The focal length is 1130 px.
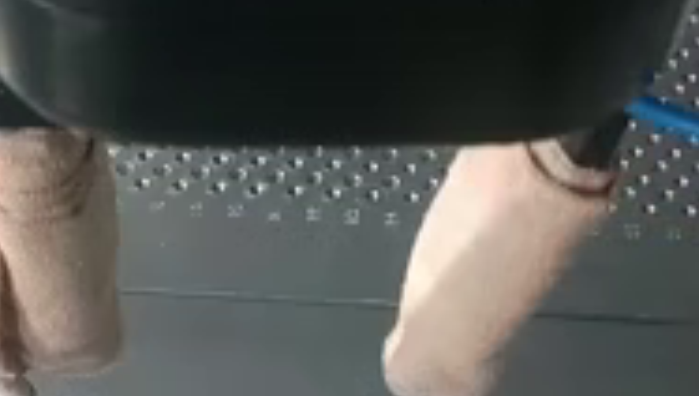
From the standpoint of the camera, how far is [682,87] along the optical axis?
67.2cm

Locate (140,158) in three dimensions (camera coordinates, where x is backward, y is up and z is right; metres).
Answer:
(-0.596, 0.021, -0.111)

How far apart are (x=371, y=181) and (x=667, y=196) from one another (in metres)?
0.15

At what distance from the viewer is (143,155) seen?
600 millimetres

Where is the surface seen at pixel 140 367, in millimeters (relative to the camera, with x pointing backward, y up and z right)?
(-510, -78, -95)

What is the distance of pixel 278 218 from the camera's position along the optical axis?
0.58 m

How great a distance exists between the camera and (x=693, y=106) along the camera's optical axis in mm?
663

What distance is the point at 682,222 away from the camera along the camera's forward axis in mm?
602

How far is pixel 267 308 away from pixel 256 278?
1.8 cm

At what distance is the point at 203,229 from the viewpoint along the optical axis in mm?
569

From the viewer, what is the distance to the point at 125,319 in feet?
1.73

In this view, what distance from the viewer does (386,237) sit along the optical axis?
1.877 feet

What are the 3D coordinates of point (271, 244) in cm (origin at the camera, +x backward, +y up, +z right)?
(-56.6, -2.3, -3.9)

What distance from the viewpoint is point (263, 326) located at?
53.2cm
